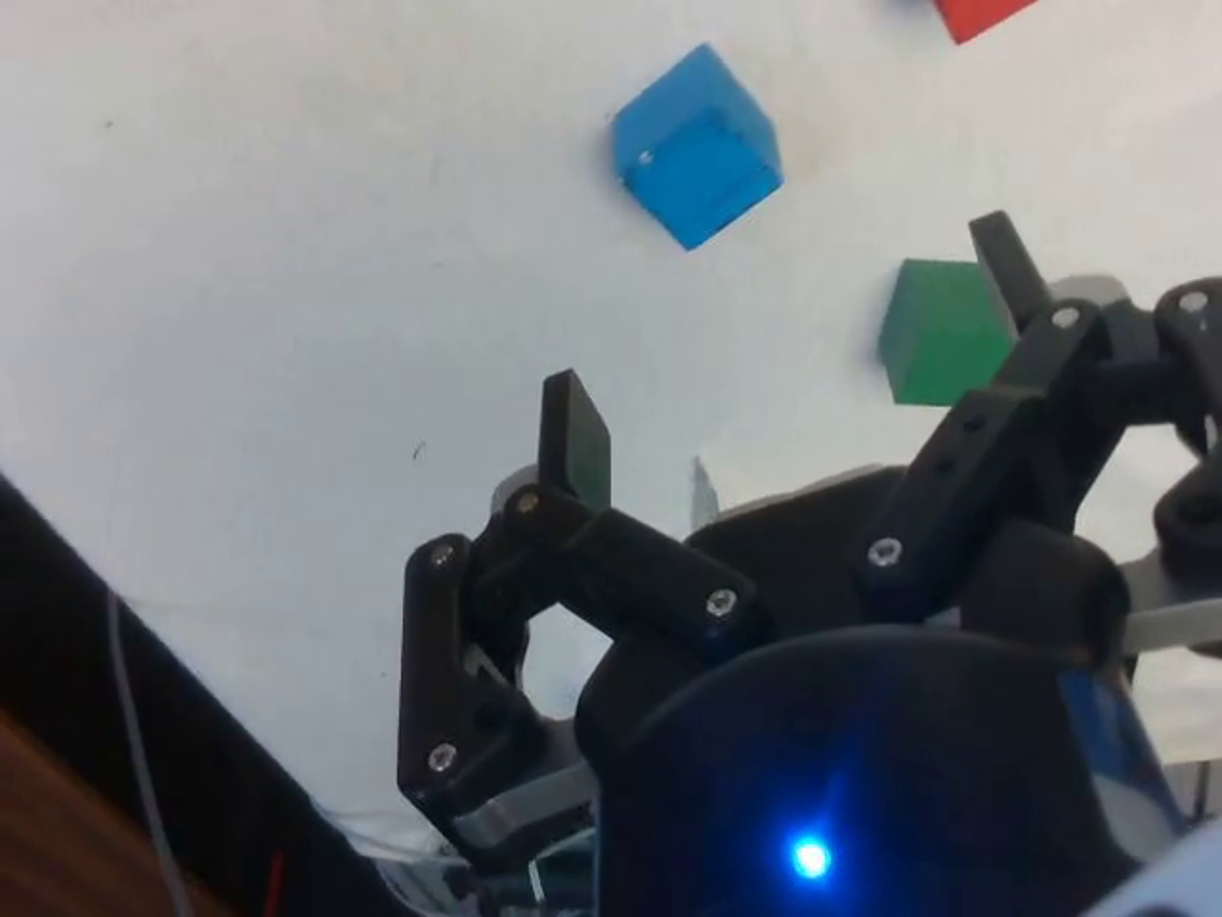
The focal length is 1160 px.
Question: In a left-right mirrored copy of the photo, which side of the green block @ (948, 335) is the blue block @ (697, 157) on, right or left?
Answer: right

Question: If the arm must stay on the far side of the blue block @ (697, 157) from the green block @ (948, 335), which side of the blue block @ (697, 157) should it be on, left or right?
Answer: left

